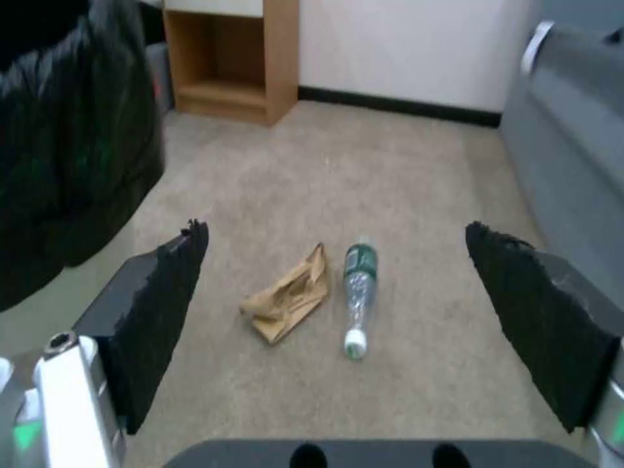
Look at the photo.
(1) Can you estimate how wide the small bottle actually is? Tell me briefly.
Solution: About 2 inches across.
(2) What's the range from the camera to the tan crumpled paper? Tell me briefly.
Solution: Roughly 20 inches.
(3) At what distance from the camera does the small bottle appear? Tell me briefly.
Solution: Depth: 20 inches.
